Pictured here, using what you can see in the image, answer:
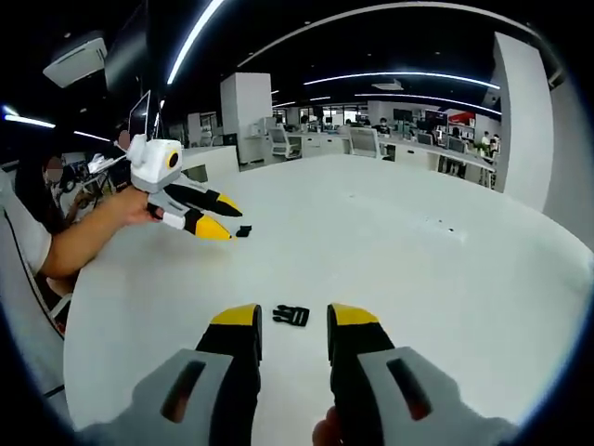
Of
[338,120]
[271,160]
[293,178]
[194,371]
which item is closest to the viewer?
[194,371]

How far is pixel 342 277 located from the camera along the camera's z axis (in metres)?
0.21

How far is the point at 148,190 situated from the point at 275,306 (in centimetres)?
23.2

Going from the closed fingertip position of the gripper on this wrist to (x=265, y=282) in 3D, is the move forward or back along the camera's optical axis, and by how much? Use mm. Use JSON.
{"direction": "forward", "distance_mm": 81}

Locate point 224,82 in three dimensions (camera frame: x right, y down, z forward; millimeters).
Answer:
(-1830, -3552, 3841)

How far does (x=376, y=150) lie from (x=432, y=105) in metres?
3.71

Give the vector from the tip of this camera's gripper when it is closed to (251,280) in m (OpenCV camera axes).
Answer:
(-0.061, 0.011, 0.086)

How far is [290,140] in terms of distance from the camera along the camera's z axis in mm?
3228

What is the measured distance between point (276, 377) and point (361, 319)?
88mm

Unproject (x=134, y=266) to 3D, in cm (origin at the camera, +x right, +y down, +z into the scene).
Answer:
(-25.8, 7.1, 22.8)

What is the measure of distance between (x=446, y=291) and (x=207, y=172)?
2100 millimetres

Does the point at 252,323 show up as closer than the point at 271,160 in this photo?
Yes

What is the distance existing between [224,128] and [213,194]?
5.16m

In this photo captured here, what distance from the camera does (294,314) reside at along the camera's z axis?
16.5cm

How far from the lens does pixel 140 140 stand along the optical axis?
188mm

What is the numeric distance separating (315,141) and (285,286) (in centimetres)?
281.4

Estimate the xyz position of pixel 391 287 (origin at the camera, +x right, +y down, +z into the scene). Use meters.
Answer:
(0.103, 0.072, 0.187)

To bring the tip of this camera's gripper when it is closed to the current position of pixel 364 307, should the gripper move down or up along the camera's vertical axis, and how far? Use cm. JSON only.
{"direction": "down", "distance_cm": 2.8}

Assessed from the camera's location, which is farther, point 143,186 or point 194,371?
point 143,186

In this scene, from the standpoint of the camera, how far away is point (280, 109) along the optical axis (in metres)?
4.92

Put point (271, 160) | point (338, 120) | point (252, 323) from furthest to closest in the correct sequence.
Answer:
1. point (338, 120)
2. point (271, 160)
3. point (252, 323)

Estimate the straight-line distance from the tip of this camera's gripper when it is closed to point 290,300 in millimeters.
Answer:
65

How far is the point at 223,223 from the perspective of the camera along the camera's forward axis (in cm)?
34.4

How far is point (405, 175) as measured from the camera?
60.0 cm

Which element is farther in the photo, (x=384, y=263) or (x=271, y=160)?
(x=271, y=160)

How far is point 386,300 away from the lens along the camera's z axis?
172mm

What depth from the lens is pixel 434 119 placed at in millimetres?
3078
